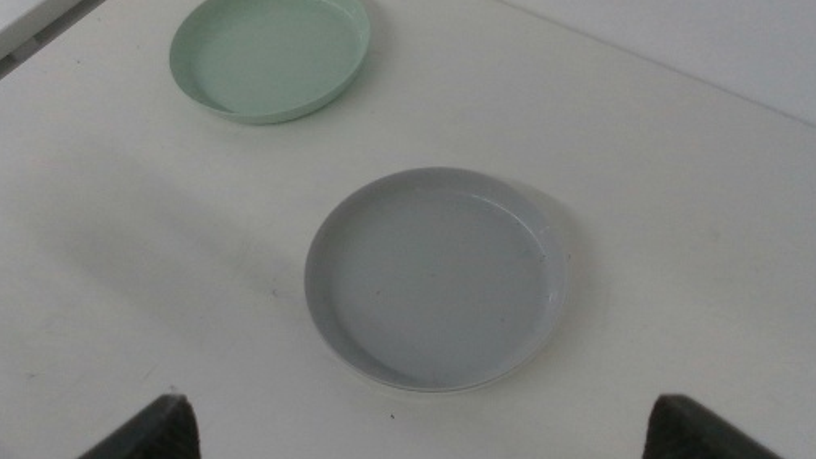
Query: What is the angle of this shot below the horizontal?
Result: 53 degrees
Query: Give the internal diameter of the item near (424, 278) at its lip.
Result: 17 cm
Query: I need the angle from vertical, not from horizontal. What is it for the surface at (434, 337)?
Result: 90 degrees
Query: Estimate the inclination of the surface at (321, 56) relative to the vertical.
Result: 90 degrees
